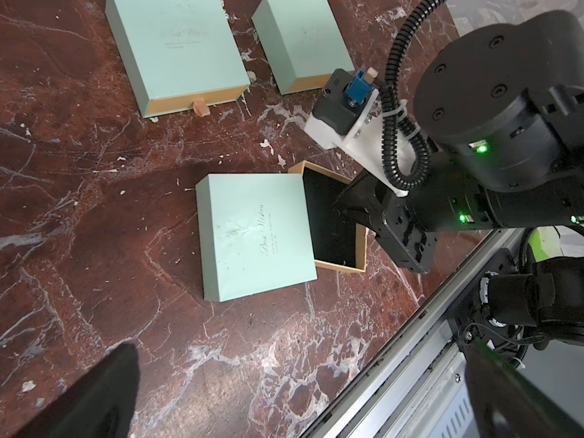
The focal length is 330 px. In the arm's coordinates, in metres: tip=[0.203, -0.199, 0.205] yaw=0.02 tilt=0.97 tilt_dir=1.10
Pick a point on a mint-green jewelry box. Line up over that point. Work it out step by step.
Mint-green jewelry box: pixel (256, 250)
Where the gripper would land: (157, 324)
Offset right in the picture ≈ 0.062 m
Offset up in the picture ≈ 0.052 m
Picture right, in the arm's axes = (cos(yaw), sin(yaw)) = (cos(0.02), sin(0.02)) = (1.000, 0.020)
Picture up, in the arm's axes = (-sin(yaw), cos(yaw)) = (-0.020, 1.000)
Move = offset right × picture right + offset up × picture up = 0.062 × (1.000, 0.020) + 0.052 × (-0.020, 1.000) = (0.061, 0.053) m
Target = tip + move = (0.203, -0.199) + (0.061, 0.053) = (0.264, -0.146) m
Distance to move = √(0.061² + 0.053²) = 0.081 m
Already lined up (within 0.02 m)? 0.081 ≥ 0.02, so no
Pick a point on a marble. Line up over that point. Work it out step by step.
Marble: pixel (19, 242)
Where the gripper would land: (157, 324)
Offset right in the picture ≈ -0.092 m
Offset up in the picture ≈ 0.050 m
Picture right, in the arm's axes = (cos(yaw), sin(yaw)) = (cos(0.02), sin(0.02)) = (1.000, 0.020)
Picture up, in the arm's axes = (-sin(yaw), cos(yaw)) = (-0.020, 1.000)
Move = offset right × picture right + offset up × picture up = -0.092 × (1.000, 0.020) + 0.050 × (-0.020, 1.000) = (-0.093, 0.048) m
Target = tip + move = (0.203, -0.199) + (-0.093, 0.048) = (0.110, -0.151) m
Distance to move = √((-0.093)² + 0.048²) = 0.105 m
Already lined up (within 0.02 m)? 0.105 ≥ 0.02, so no
